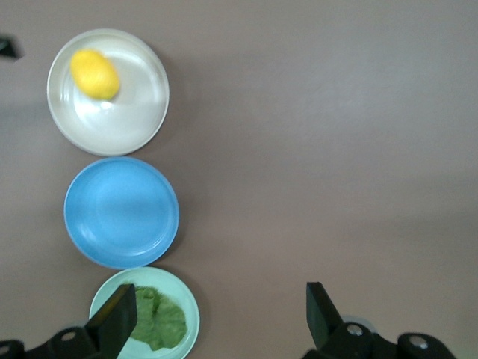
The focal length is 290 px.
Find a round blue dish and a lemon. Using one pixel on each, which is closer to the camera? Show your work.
Round blue dish: pixel (122, 209), depth: about 50.5 cm
Lemon: pixel (93, 72), depth: about 42.8 cm
Comparison: 42.8 < 50.5
Closer: lemon
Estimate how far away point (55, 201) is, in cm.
51.0
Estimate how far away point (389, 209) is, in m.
0.51
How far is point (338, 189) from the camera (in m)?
0.51
